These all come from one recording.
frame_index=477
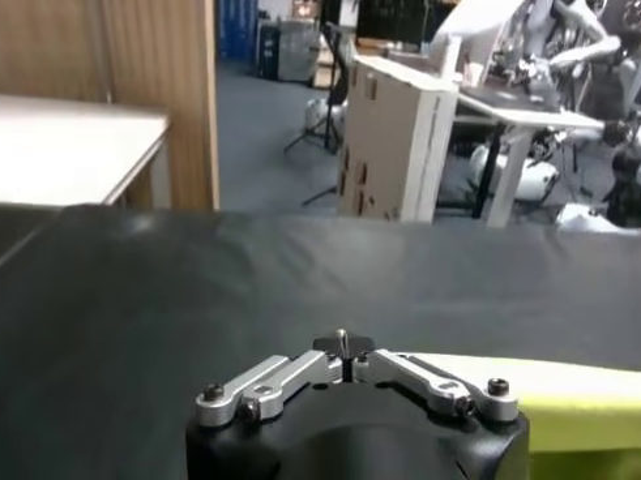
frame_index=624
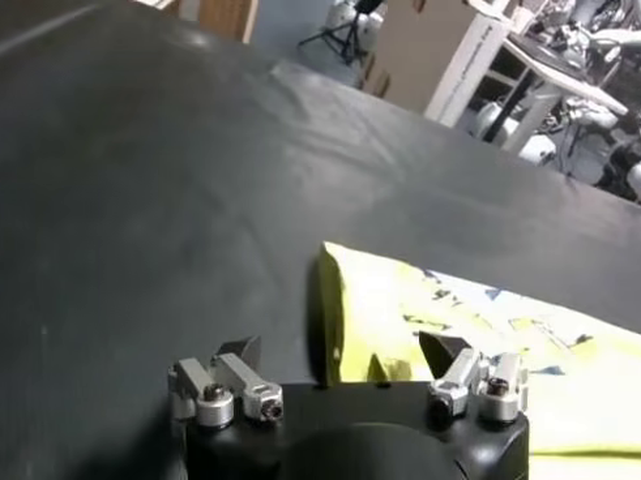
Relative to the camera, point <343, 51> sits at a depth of 135.5 in.
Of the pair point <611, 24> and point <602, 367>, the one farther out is point <611, 24>.
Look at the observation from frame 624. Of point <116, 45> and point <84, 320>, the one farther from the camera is point <116, 45>.
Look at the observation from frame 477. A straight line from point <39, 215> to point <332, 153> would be 121.6 in long.
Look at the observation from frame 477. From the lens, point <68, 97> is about 48.4 in away.
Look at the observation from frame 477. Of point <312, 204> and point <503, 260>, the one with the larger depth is point <312, 204>.
